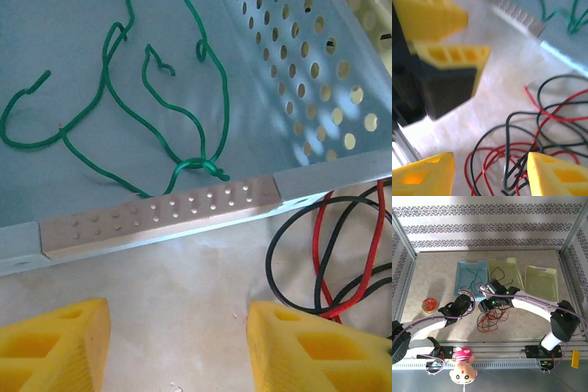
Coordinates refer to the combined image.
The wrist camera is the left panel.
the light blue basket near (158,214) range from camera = 0.102 m
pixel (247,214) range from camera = 0.113 m
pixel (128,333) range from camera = 0.164 m
